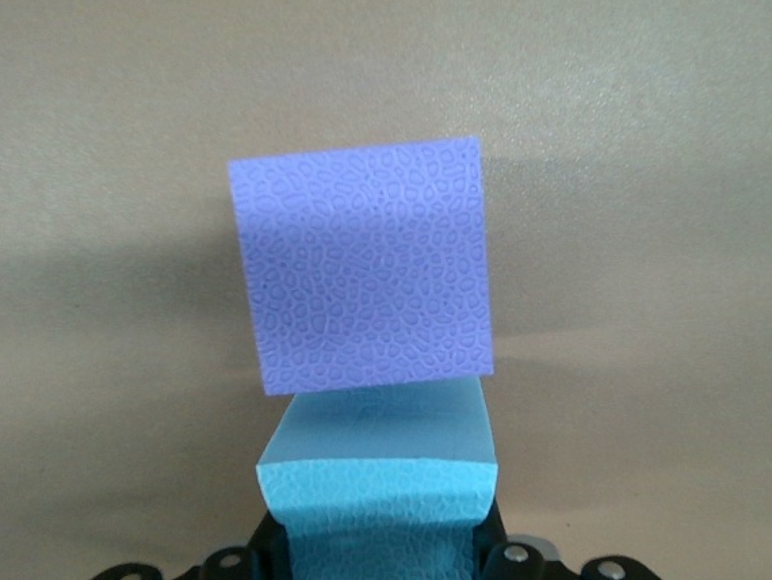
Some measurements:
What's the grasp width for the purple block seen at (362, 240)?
5.5 centimetres.
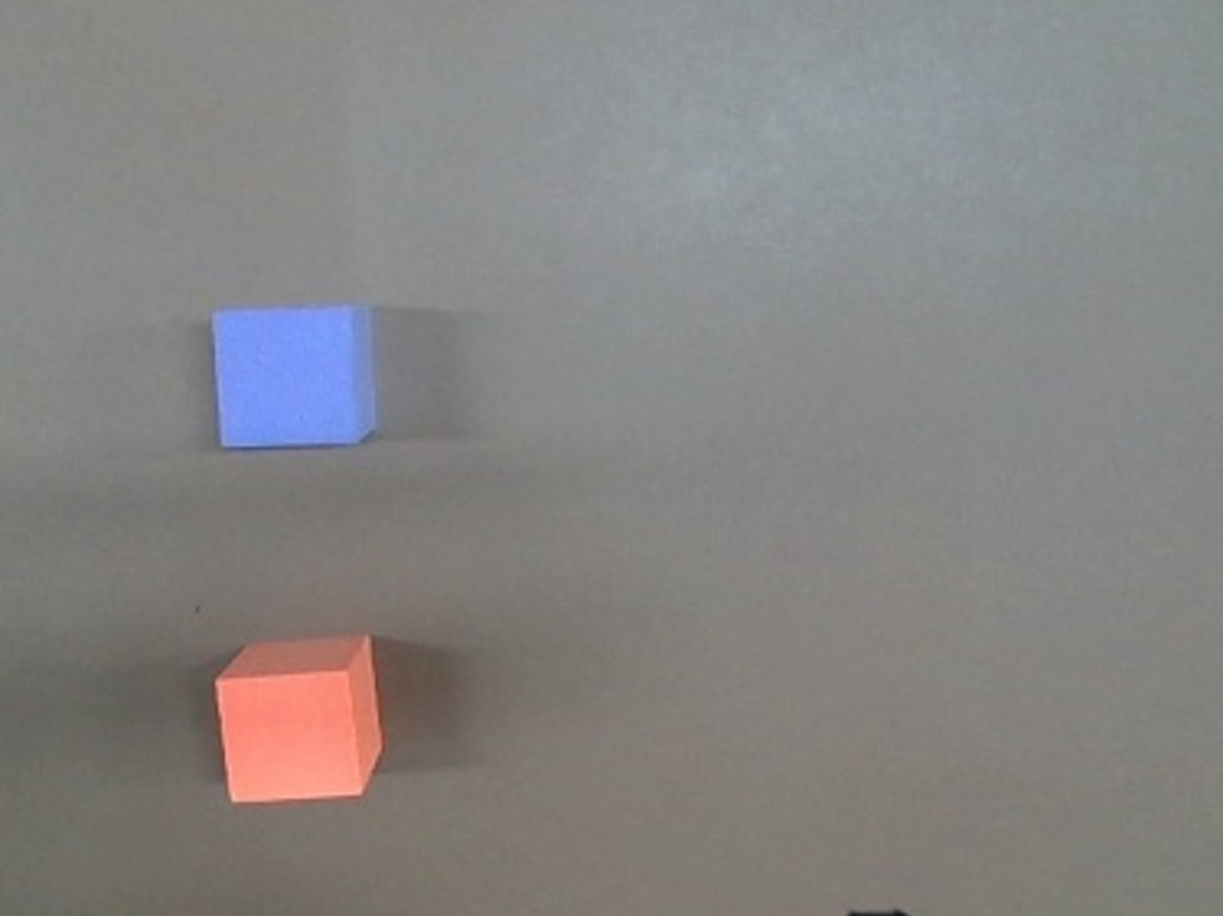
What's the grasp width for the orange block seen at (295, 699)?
7.2 centimetres.
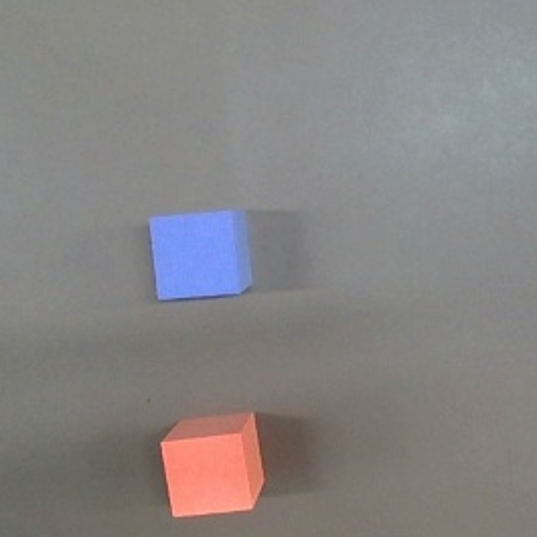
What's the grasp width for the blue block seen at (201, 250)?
6.6 centimetres.
